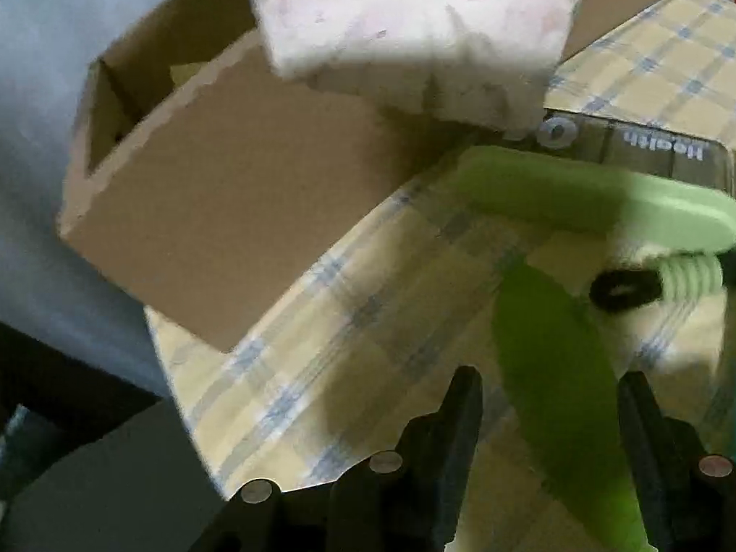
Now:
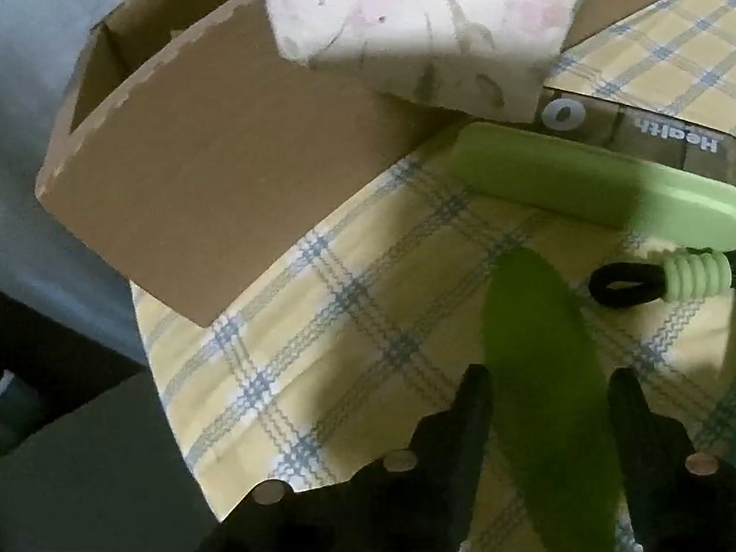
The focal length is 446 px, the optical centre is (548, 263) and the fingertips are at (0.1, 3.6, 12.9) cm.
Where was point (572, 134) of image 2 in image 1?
[565, 151]
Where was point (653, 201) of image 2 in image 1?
[646, 210]
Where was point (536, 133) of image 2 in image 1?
[531, 152]
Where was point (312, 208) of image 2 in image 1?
[325, 233]
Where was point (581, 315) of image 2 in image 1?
[586, 322]
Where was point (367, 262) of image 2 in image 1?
[380, 282]
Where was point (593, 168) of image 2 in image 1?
[587, 181]
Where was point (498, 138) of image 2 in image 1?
[496, 159]
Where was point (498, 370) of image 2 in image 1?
[510, 378]
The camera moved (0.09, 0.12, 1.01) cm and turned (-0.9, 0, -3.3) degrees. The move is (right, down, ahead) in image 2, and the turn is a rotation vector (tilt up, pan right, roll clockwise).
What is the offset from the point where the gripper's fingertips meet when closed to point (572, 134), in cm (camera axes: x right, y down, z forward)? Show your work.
Same point in image 1: (565, 151)
Lens distortion: too large to triangulate
Depth ≈ 14.2 cm
Right of the camera ≈ 0.8 cm
Down from the camera ≈ -4.3 cm
From the fingertips = (right, down, depth) − fingertips = (0.8, -4.3, 14.2) − (0.1, 3.6, 12.9) = (0.7, -7.9, 1.3) cm
Between the fingers? no
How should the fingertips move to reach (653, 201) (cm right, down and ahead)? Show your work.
Same point in image 1: (646, 210)
Lens distortion: small
Without the rotation = (646, 210) rotated by (0.9, 0, 3.3) degrees = (649, 209)
Disparity in y = 209 − 201 = 8 px, too small to triangulate
Depth ≈ 13.6 cm
Right of the camera = (x − centre x) × depth ÷ focal length = (653 − 548) × 13.6 ÷ 446 = 3.2 cm
Down from the camera = (y − centre y) × depth ÷ focal length = (201 − 263) × 13.6 ÷ 446 = -1.9 cm
From the fingertips = (right, down, depth) − fingertips = (3.2, -1.9, 13.6) − (0.1, 3.6, 12.9) = (3.1, -5.5, 0.7) cm
Between the fingers? no
